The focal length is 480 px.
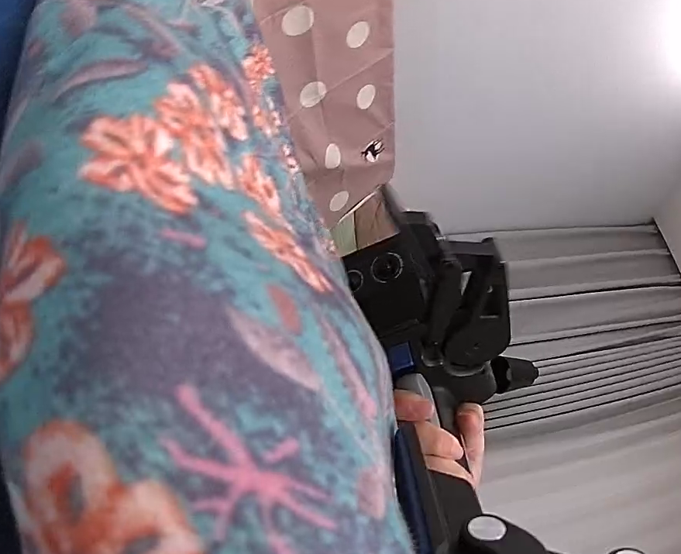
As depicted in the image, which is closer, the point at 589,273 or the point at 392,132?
the point at 392,132

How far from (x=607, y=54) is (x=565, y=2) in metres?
0.26

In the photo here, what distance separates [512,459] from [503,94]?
47.39 inches

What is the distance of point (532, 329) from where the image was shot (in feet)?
5.58

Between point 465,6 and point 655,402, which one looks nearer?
point 465,6

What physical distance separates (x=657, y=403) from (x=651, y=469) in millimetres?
269

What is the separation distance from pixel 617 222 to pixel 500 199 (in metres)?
0.68

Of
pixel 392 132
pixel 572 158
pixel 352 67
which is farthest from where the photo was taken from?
pixel 572 158

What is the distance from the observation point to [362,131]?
1256 mm

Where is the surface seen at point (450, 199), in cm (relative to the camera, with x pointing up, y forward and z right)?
(29.7, 175.0, 41.3)

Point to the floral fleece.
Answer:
(172, 311)

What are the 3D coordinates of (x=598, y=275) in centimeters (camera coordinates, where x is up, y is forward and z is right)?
(2.5, 180.9, 109.3)

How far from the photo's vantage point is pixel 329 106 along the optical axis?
1095 mm

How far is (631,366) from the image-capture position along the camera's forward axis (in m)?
1.59

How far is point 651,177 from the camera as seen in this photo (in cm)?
168.7

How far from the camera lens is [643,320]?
168.2 centimetres

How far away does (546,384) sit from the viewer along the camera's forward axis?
5.203 feet

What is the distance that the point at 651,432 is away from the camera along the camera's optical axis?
145.2cm
